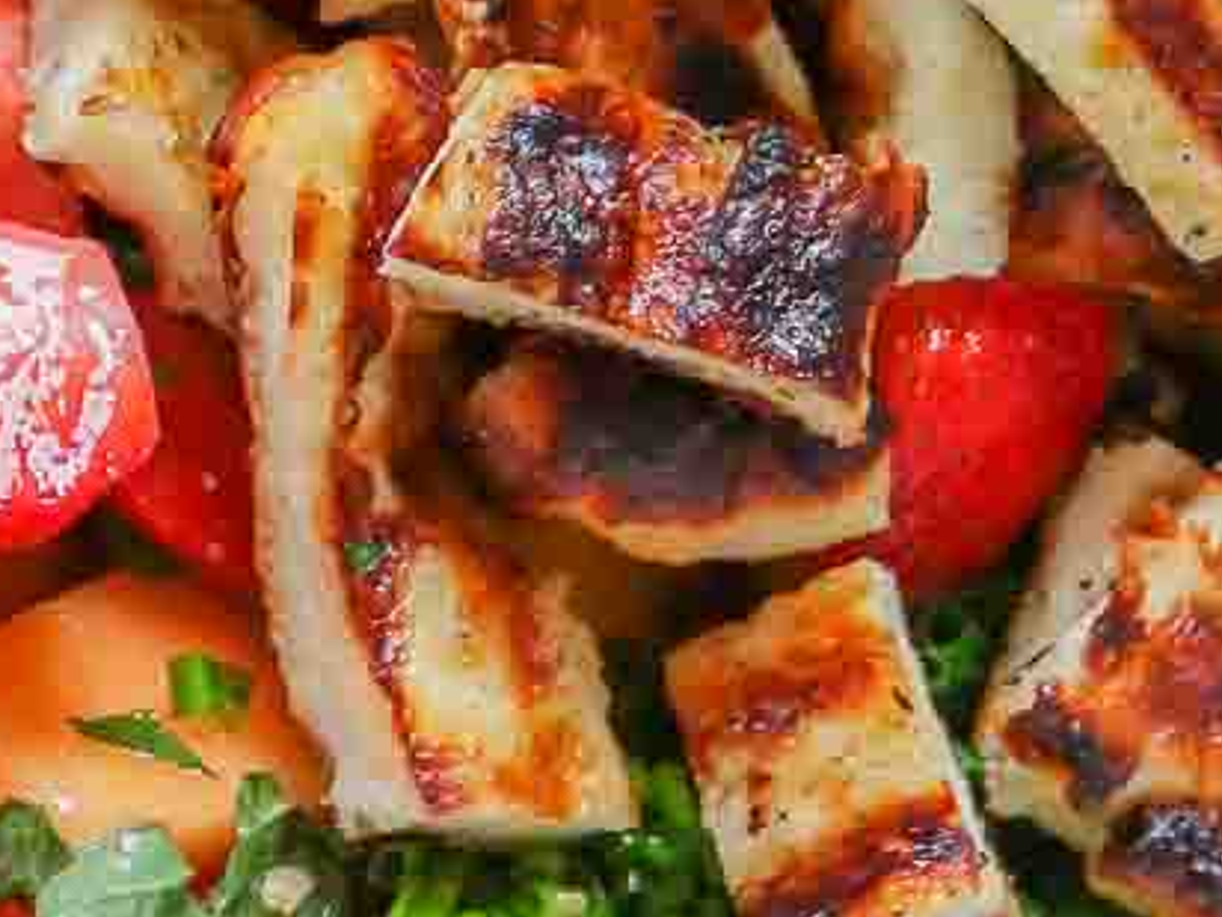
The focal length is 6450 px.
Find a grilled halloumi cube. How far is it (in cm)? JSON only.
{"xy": [363, 520], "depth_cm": 43.4}
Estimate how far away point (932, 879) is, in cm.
42.9
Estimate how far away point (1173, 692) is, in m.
0.43
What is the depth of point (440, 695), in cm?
43.0
